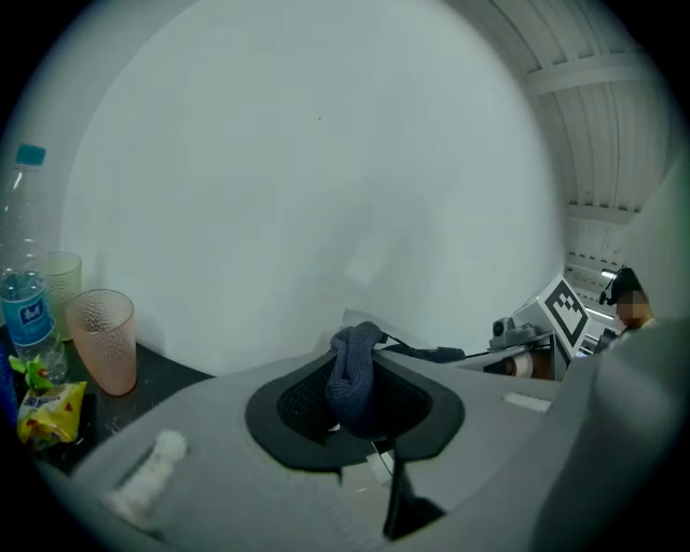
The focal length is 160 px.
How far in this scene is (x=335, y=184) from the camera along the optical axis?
188 millimetres

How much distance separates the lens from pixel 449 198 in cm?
25.5

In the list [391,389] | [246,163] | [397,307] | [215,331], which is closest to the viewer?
[391,389]

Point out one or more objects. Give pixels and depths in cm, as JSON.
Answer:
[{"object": "bunched cloth", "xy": [354, 376], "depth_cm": 8.4}]

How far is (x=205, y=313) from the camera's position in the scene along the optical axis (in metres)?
0.164

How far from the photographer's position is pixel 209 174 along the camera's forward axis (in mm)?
133

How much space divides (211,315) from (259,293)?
71mm

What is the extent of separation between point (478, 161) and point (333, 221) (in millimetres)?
377

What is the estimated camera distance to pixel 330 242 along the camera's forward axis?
202 mm

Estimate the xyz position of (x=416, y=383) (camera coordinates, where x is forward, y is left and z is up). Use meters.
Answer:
(0.064, -0.032, -0.051)

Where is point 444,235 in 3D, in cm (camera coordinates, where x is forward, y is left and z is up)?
(26.7, -17.8, 7.0)

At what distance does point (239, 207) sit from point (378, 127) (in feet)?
0.716

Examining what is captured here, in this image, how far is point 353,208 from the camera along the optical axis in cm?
20.3

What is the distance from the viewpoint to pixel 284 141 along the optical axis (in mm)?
154

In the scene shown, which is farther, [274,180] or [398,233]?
[398,233]

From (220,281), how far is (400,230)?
9.96 inches

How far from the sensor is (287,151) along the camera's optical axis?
0.159 metres

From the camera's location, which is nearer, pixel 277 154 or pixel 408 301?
pixel 277 154
